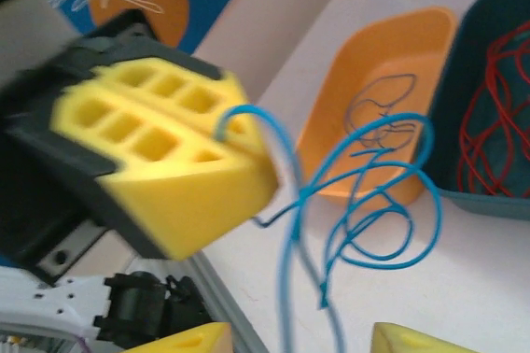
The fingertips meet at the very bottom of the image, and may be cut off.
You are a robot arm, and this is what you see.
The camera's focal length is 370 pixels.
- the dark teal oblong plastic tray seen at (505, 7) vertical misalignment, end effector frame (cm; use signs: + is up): 9.1
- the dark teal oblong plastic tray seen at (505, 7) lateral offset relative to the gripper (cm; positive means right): 21.0
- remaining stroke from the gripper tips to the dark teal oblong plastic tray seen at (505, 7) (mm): 361
